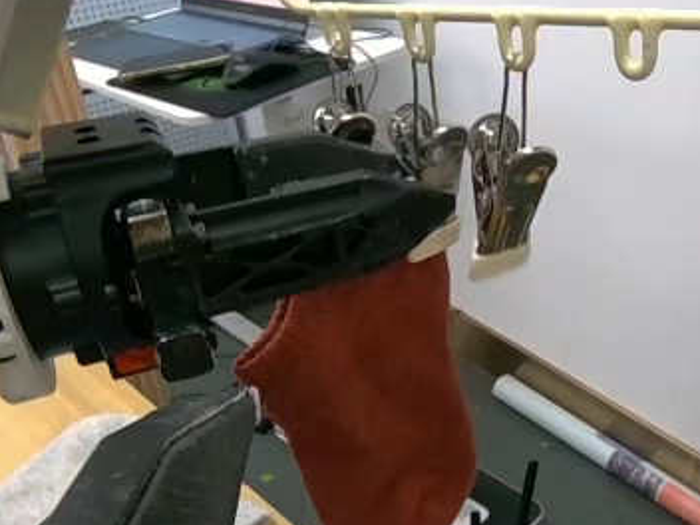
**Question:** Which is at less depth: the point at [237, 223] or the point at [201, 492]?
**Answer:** point at [201, 492]

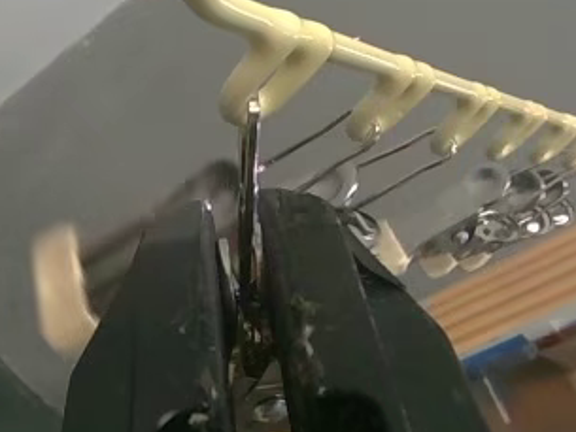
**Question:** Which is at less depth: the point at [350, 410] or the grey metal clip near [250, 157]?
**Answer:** point at [350, 410]

